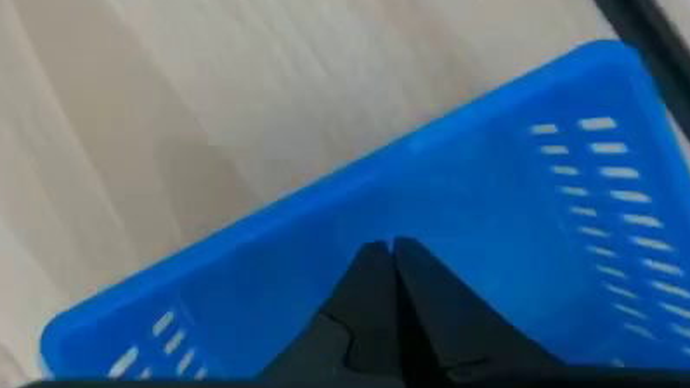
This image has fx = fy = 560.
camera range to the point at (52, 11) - 7.7 inches
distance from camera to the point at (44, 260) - 9.1 inches
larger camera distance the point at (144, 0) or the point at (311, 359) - the point at (144, 0)
